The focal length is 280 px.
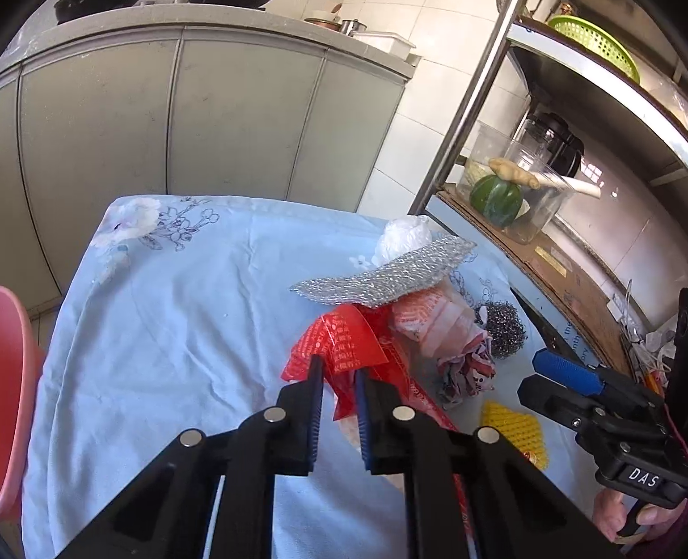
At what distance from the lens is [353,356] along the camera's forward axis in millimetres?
114

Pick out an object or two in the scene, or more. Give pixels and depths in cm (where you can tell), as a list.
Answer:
- metal shelf [561,258]: 51.4 cm
- pink bowl [6,392]
- blue flowered cloth [172,312]: 17.7 cm
- red plastic wrapper [342,343]: 11.9 cm

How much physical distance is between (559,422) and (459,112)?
1.560ft

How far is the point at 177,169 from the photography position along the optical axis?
563mm

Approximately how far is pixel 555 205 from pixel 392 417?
0.523 m

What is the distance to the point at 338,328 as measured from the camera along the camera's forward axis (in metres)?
0.126

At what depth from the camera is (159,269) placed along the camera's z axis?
19.9 cm

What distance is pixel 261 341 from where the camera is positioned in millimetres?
189

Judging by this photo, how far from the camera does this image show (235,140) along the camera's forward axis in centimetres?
62.0

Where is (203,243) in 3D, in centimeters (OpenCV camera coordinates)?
(-13.4, -3.5, 23.7)

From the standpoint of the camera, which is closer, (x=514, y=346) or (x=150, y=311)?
(x=150, y=311)

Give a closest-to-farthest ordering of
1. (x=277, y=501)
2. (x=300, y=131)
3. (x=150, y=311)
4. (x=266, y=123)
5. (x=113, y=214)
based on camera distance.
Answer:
1. (x=277, y=501)
2. (x=150, y=311)
3. (x=113, y=214)
4. (x=266, y=123)
5. (x=300, y=131)

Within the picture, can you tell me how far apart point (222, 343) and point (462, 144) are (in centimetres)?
48.1

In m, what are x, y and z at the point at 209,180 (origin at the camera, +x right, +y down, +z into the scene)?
(-0.364, -0.273, 0.653)

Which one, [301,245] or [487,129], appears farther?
[487,129]

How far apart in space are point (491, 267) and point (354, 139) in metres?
0.723

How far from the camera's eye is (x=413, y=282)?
0.489 feet

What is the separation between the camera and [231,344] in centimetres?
17.8
